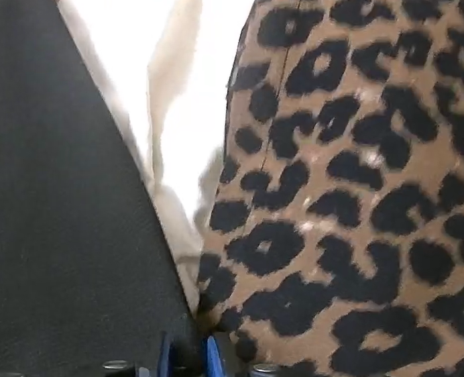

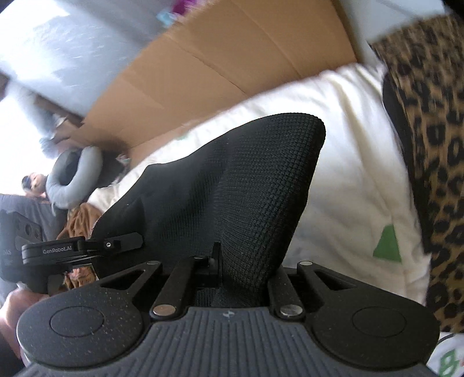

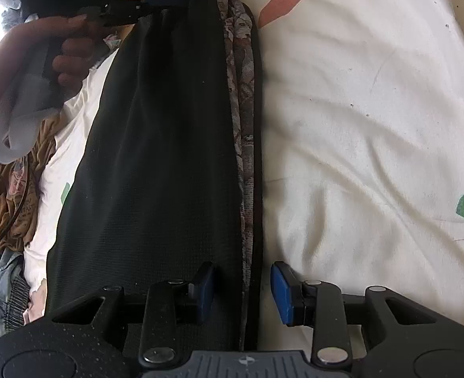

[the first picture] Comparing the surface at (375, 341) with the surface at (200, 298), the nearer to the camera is the surface at (375, 341).
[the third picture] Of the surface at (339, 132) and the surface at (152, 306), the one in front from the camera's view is the surface at (152, 306).
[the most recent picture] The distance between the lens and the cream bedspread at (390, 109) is 14.0 centimetres.
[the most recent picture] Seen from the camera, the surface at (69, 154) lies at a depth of 50.1 centimetres.
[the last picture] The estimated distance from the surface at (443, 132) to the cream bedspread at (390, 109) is 3.4 centimetres.
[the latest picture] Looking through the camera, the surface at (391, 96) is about 14.1 centimetres away.
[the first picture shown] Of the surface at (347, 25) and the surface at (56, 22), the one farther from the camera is the surface at (56, 22).
